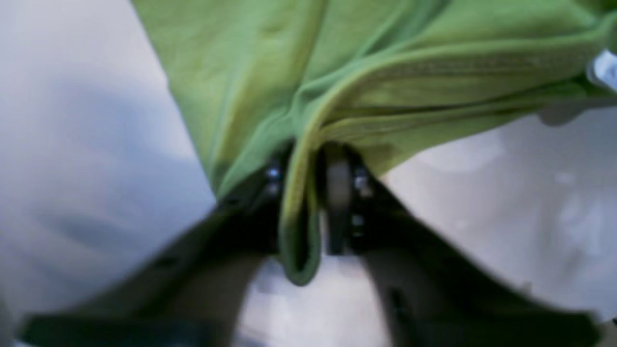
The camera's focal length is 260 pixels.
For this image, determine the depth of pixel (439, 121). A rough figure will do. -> 106 mm
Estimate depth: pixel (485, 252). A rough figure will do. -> 121 mm
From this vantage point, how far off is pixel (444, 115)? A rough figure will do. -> 105 mm
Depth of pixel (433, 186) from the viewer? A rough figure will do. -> 117 mm
